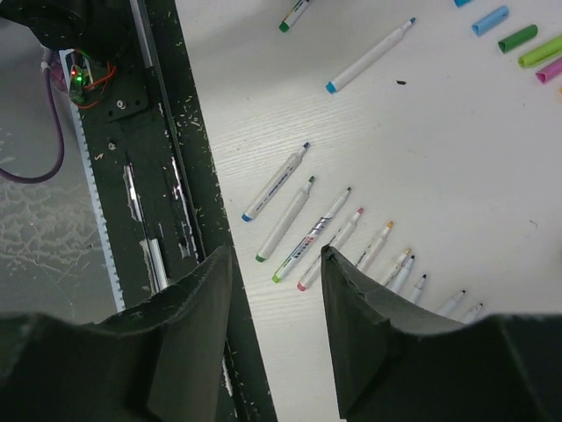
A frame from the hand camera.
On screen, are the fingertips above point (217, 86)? no
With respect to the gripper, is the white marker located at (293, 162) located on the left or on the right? right
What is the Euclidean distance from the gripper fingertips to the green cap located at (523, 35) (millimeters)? 346
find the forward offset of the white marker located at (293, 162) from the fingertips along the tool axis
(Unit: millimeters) 196
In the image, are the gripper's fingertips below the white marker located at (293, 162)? yes
